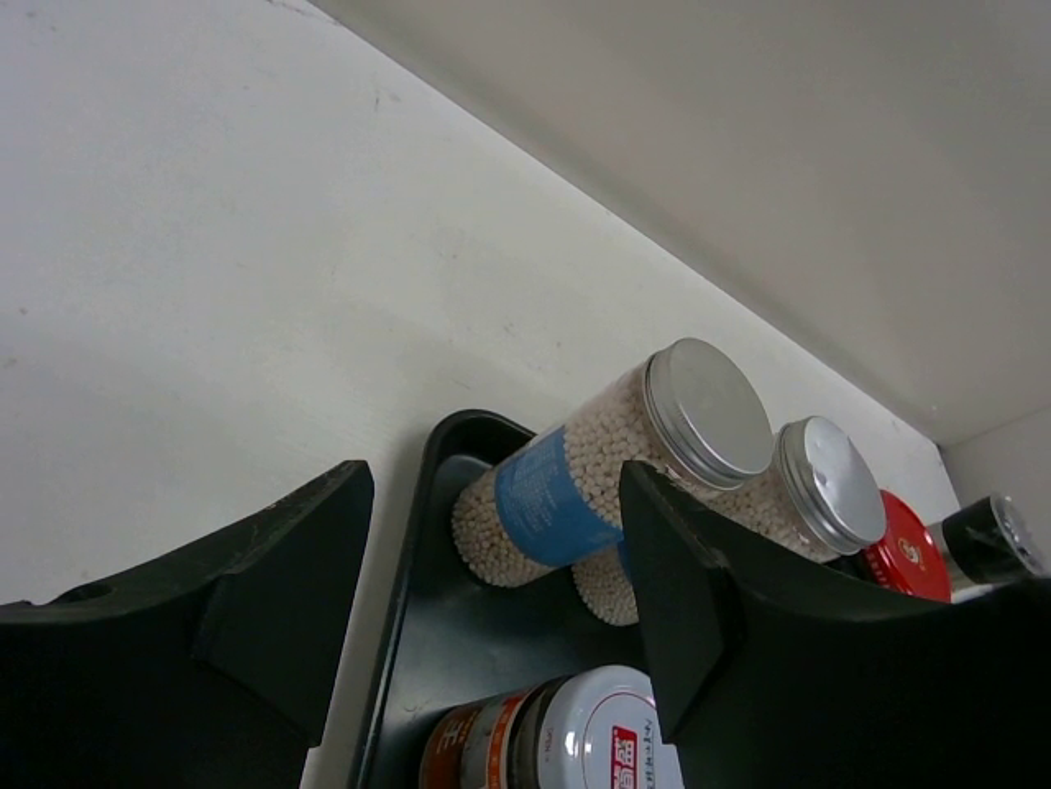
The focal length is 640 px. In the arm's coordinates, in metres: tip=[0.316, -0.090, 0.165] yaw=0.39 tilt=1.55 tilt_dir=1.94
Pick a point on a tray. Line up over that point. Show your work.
Tray: at (465, 640)
Going straight down, the gripper lands at: (267, 641)
Offset right in the picture ≈ 0.089 m
Offset up in the picture ≈ 0.016 m
Picture right, in the arm's axes = (cos(yaw), sin(yaw)) = (cos(0.39), sin(0.39)) = (0.925, 0.380)
Picture up, in the arm's axes = (-sin(yaw), cos(yaw)) = (-0.380, 0.925)
Move = offset right · picture right + offset up · picture up = 0.089 · (0.925, 0.380) + 0.016 · (-0.380, 0.925) = (0.076, 0.049) m
Goal = tip + move = (0.316, -0.090) + (0.076, 0.049) = (0.392, -0.041) m
Distance to move = √(0.076² + 0.049²) = 0.090 m
Already lined up (within 0.02 m)? 0.090 ≥ 0.02, so no
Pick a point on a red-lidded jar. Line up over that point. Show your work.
Red-lidded jar: at (904, 562)
Going straight down, the gripper lands at: (267, 641)
Offset right in the picture ≈ 0.244 m
Offset up in the picture ≈ 0.044 m
Picture right, in the arm's axes = (cos(yaw), sin(yaw)) = (cos(0.39), sin(0.39)) = (0.925, 0.380)
Picture up, in the arm's axes = (-sin(yaw), cos(yaw)) = (-0.380, 0.925)
Move = offset right · picture right + offset up · picture up = 0.244 · (0.925, 0.380) + 0.044 · (-0.380, 0.925) = (0.209, 0.133) m
Goal = tip + move = (0.316, -0.090) + (0.209, 0.133) = (0.525, 0.043) m
Distance to move = √(0.209² + 0.133²) = 0.248 m
Already lined up (within 0.02 m)? 0.248 ≥ 0.02, so no
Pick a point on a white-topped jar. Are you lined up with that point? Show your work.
White-topped jar: at (815, 502)
Going straight down, the gripper lands at: (267, 641)
Offset right in the picture ≈ 0.158 m
Offset up in the picture ≈ 0.045 m
Picture right, in the arm's axes = (cos(yaw), sin(yaw)) = (cos(0.39), sin(0.39)) = (0.925, 0.380)
Picture up, in the arm's axes = (-sin(yaw), cos(yaw)) = (-0.380, 0.925)
Move = offset right · picture right + offset up · picture up = 0.158 · (0.925, 0.380) + 0.045 · (-0.380, 0.925) = (0.129, 0.102) m
Goal = tip + move = (0.316, -0.090) + (0.129, 0.102) = (0.445, 0.012) m
Distance to move = √(0.129² + 0.102²) = 0.164 m
Lined up (within 0.02 m)? 0.164 ≥ 0.02, so no
